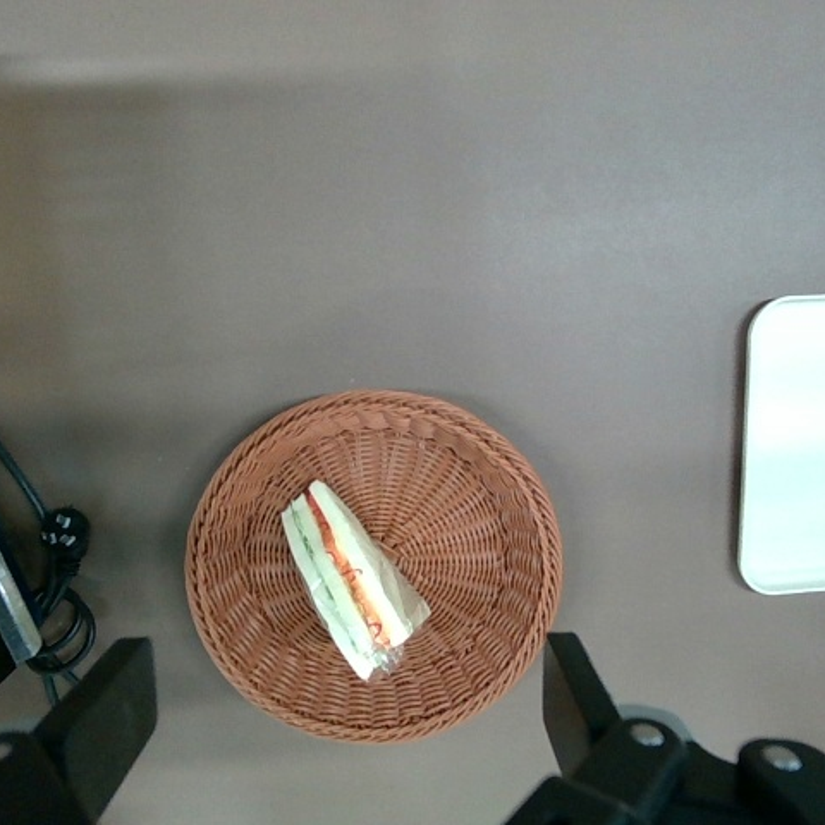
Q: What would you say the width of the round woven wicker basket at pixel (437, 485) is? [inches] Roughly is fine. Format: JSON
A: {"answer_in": 11}
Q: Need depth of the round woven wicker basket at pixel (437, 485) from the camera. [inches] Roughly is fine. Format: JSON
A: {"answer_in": 22}
